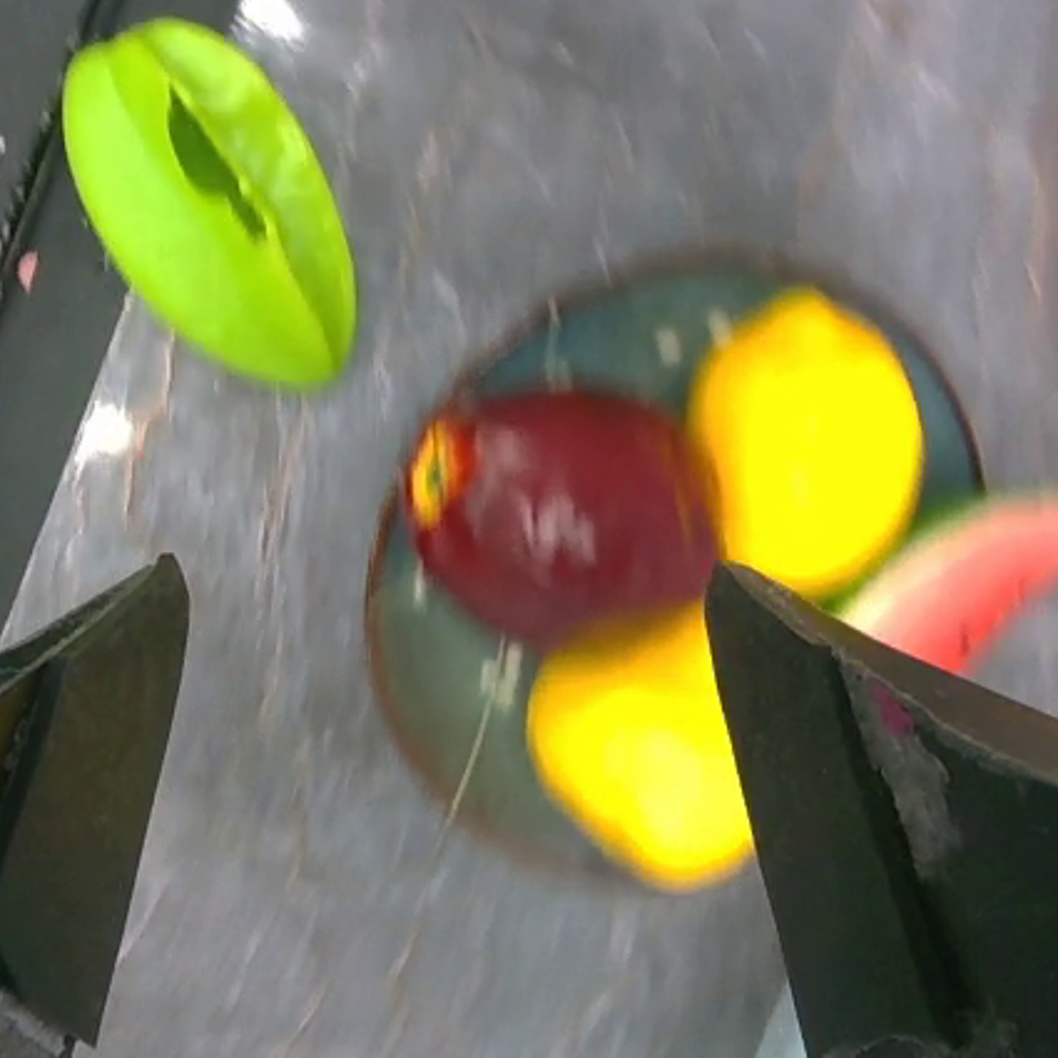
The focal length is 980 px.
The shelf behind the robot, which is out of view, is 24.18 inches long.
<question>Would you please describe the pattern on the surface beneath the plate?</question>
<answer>The grey surface has a marble-like pattern with pale and brownish streaks.</answer>
<question>How far away from the viewer does the dark red fruit seen at x=563, y=511 sit? Report lengths in centimeters. No need to be exact. Reply in plain English.</question>
<answer>The camera is 24 cm from the dark red fruit seen at x=563, y=511.</answer>
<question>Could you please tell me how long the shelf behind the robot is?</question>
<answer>The shelf behind the robot is 24.18 inches long.</answer>
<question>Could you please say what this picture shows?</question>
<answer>A two-fingered gripper is above a grey marbled surface, where a round plate holds a dark red fruit-like item and two yellow ones, with a bright green item and a watermelon slice nearby.</answer>
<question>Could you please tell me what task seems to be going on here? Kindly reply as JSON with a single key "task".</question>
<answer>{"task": "picking up or placing fruit-like items on or around a plate with a gripper"}</answer>
<question>How much is the width of the dark red fruit seen at x=563, y=511? Report lengths in centimeters. No need to be exact. Reply in plain English.</question>
<answer>7 cm, roughly.</answer>
